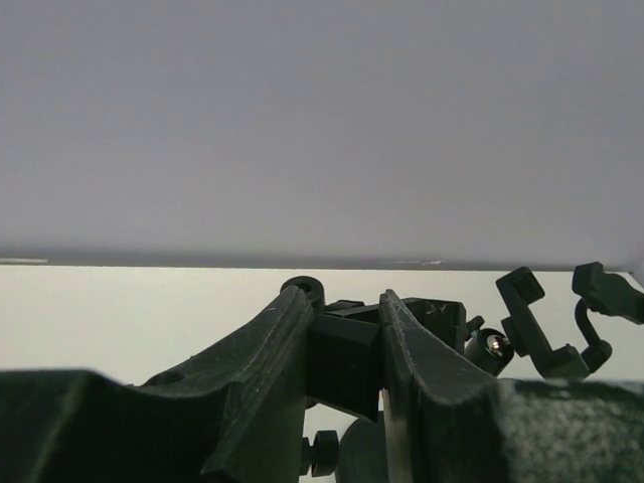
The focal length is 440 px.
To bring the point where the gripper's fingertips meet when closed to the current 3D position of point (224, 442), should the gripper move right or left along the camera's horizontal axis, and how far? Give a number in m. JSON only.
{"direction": "left", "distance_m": 0.021}

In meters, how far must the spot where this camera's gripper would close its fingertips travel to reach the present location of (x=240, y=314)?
0.376

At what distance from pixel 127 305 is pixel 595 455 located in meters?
0.506

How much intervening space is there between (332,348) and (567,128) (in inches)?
21.73

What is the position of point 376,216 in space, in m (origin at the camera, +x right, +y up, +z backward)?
(0.074, 0.033, -0.575)

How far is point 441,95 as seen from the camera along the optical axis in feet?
1.548

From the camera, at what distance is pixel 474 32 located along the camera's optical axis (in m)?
0.432

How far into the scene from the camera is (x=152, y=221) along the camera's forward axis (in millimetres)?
509

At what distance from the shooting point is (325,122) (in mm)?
468

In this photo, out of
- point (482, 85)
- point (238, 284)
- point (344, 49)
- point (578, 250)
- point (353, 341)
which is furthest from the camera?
point (578, 250)

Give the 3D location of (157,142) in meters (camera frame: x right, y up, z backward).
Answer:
(-0.162, 0.098, -0.447)

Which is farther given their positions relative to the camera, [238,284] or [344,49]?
[238,284]

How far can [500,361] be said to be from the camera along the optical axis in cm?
27.3

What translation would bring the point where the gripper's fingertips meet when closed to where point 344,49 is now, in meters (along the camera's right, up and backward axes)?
(0.015, 0.203, -0.271)

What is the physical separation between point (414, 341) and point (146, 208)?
458 mm

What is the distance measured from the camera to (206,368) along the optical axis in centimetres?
8.1

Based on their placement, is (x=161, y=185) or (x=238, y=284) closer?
(x=161, y=185)

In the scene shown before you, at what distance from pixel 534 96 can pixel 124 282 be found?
0.518 metres

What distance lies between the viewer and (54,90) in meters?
0.397

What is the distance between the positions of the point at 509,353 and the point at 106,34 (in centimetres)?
40.0

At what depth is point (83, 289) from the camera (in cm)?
48.3

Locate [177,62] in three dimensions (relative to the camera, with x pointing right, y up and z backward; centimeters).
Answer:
(-12.8, 15.9, -40.1)

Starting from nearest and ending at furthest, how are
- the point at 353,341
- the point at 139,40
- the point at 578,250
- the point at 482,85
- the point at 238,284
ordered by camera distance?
the point at 353,341 → the point at 139,40 → the point at 482,85 → the point at 238,284 → the point at 578,250

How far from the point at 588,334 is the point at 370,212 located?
0.288 meters

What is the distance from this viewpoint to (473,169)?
55.3cm

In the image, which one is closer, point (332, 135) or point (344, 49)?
point (344, 49)

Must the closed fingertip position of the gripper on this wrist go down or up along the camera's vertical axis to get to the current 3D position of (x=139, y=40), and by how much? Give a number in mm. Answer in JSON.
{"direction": "up", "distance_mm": 188}
